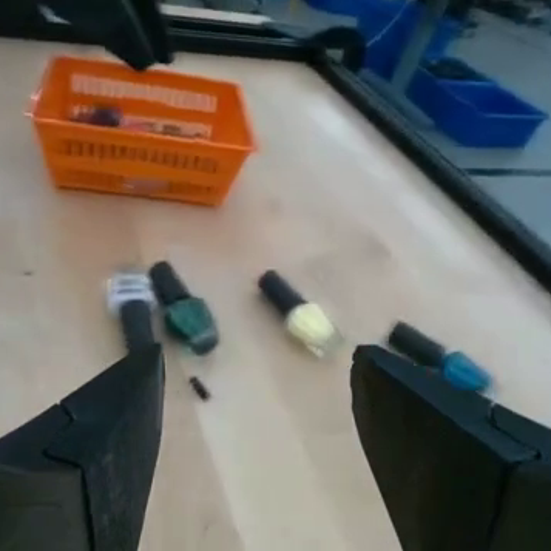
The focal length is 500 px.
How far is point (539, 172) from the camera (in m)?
2.721
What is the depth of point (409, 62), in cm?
287.2
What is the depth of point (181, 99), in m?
0.414
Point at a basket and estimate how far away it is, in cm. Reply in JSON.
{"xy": [119, 159], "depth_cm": 33.8}
